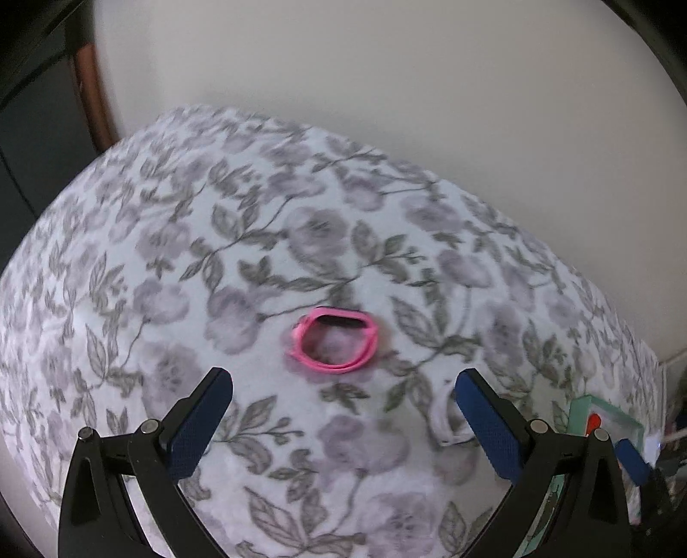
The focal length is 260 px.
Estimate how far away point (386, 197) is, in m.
0.293
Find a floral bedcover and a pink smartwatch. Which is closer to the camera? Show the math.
Floral bedcover: at (182, 256), depth ≈ 22.5 cm
Pink smartwatch: at (323, 316), depth ≈ 20.2 cm
Comparison: 20.2 < 22.5
Answer: pink smartwatch
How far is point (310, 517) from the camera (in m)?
0.139
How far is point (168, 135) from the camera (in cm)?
33.5
